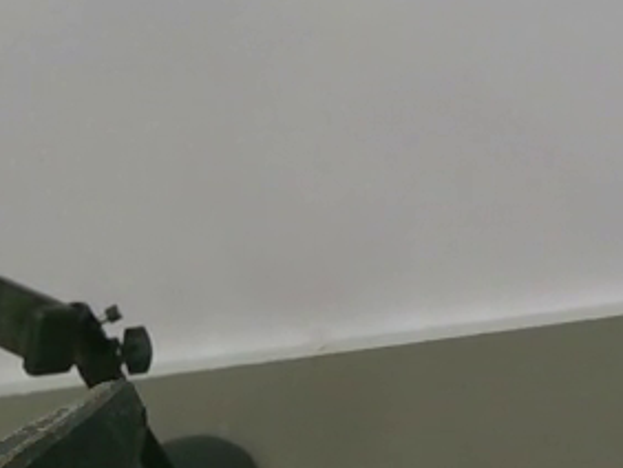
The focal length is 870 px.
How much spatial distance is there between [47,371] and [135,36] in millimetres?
260

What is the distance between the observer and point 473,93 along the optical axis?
0.612 meters

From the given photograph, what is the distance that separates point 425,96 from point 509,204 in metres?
0.108

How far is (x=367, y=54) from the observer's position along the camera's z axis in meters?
0.607

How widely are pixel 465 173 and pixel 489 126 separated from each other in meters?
0.041

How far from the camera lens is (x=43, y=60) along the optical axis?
0.637 m

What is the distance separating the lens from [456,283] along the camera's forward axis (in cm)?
69.2

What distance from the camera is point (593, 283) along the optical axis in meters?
0.678

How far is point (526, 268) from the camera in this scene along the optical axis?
0.678 meters

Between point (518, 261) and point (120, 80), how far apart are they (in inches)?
12.84

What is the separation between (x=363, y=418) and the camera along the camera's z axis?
2.055 ft

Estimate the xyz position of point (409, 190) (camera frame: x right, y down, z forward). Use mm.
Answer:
(76, -32, 656)

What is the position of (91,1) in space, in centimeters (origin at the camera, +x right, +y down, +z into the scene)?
(-14.5, -15.6, 61.1)

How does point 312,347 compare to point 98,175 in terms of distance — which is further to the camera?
point 312,347

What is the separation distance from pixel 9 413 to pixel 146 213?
208 mm

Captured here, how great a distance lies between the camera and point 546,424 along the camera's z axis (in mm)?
575

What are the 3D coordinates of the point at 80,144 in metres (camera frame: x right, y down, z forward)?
(-0.167, -0.065, 0.666)

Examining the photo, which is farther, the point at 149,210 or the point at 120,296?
the point at 120,296

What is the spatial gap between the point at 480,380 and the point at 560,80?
22.5 cm

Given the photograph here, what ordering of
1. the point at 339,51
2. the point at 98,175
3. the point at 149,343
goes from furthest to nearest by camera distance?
the point at 98,175 → the point at 339,51 → the point at 149,343

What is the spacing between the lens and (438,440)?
588 mm

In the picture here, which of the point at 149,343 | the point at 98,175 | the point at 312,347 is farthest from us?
the point at 312,347

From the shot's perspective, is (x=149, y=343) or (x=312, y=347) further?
(x=312, y=347)
